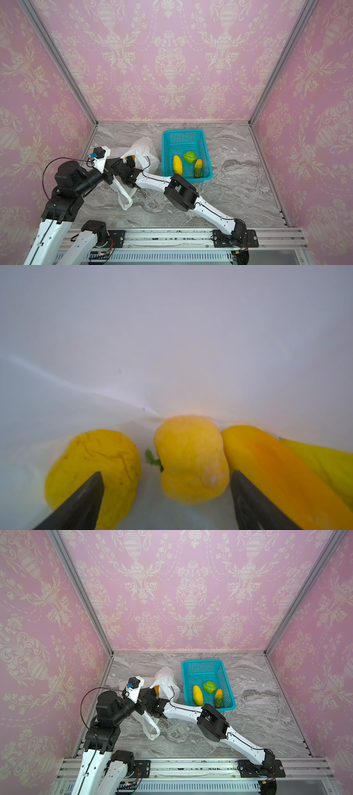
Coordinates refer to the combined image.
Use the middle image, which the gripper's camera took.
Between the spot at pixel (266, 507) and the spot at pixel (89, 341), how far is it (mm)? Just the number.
236
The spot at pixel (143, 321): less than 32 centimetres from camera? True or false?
true
